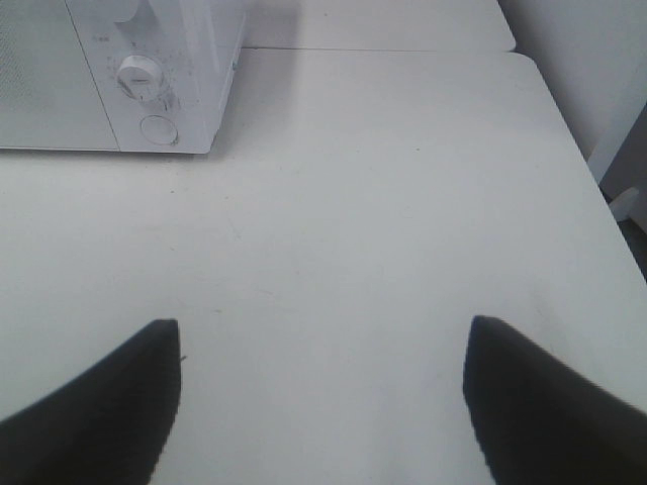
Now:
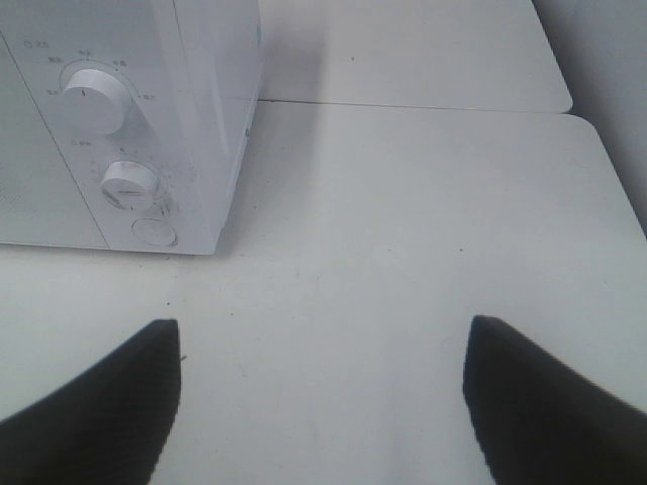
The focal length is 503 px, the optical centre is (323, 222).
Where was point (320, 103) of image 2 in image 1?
[298, 49]
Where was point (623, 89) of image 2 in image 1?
[555, 26]
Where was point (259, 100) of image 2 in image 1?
[244, 45]
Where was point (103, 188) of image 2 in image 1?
[118, 77]
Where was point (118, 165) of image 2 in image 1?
[131, 58]
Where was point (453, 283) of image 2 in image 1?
[412, 172]
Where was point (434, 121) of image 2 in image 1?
[397, 60]
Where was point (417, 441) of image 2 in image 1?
[380, 274]
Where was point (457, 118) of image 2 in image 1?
[417, 57]
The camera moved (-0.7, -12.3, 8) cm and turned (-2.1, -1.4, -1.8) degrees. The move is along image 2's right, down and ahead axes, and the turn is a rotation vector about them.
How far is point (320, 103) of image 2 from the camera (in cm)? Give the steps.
Match in image 1: (298, 49)
Lens distortion: small
Without the rotation = (298, 49) rotated by (2.1, 1.4, 1.8) degrees = (316, 28)
Shift in y = 28 - 103 = -75 px
Pixels from centre = 28 - 222 = -194 px
Depth = (focal length * move down - pixels from centre * move ahead) / shift = (503 * (-12.3) - (-194) * 8) / (-75) = (-6186.9 - (-1552)) / (-75) = -4634.9 / (-75) = 61.8 cm
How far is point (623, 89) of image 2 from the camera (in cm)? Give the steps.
Match in image 1: (555, 26)
Lens distortion: small
Without the rotation = (555, 26) rotated by (2.1, 1.4, 1.8) degrees = (580, 10)
Shift in y = 10 - 89 = -79 px
Pixels from centre = 10 - 222 = -212 px
Depth = (focal length * move down - pixels from centre * move ahead) / shift = (503 * (-12.3) - (-212) * 8) / (-79) = (-6186.9 - (-1696)) / (-79) = -4490.9 / (-79) = 56.8 cm
